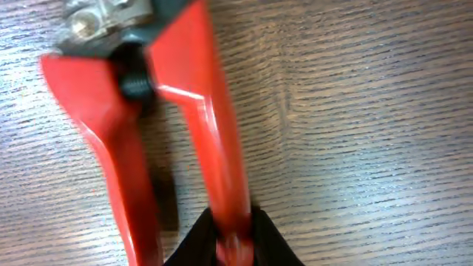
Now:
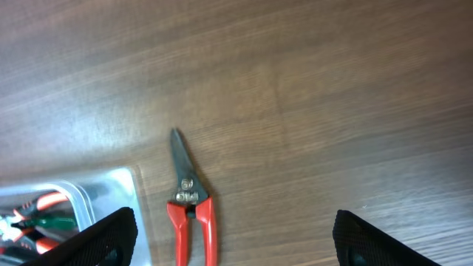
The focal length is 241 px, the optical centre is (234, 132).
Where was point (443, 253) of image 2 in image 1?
out of view
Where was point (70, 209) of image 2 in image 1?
out of view
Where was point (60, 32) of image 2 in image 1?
out of view
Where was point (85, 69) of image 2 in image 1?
out of view
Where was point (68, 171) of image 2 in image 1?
out of view
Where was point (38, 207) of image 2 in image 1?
out of view
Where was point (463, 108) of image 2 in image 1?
out of view
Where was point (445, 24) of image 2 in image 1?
out of view
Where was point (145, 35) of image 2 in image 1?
out of view
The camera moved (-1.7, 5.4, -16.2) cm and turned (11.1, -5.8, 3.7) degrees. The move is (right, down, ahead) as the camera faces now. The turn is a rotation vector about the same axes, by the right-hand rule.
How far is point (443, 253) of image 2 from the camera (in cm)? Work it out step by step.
In image 1: out of view, so can't triangulate
Depth by eye ≈ 24.9 cm
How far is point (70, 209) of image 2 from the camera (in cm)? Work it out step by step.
In image 1: out of view, so can't triangulate
Depth by eye ≈ 27.1 cm
